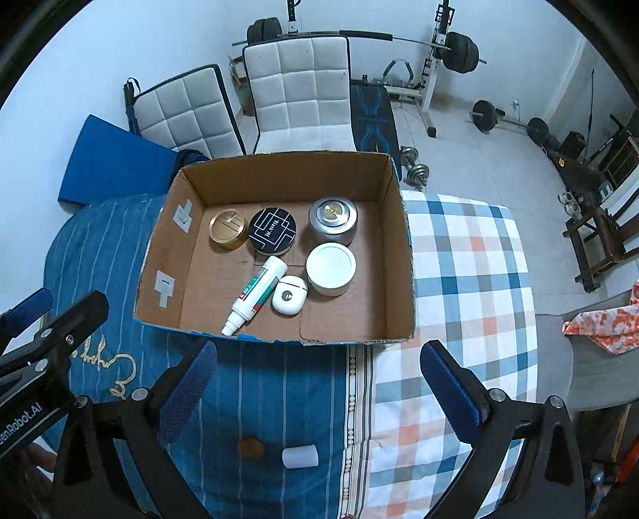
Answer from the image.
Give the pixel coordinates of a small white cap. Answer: column 300, row 457
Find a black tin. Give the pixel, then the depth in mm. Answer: column 272, row 230, 401 mm
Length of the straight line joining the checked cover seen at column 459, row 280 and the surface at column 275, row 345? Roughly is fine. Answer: 318 mm.
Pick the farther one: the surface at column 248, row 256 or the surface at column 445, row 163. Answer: The surface at column 445, row 163.
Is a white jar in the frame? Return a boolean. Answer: True
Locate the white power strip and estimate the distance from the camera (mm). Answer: White power strip not visible.
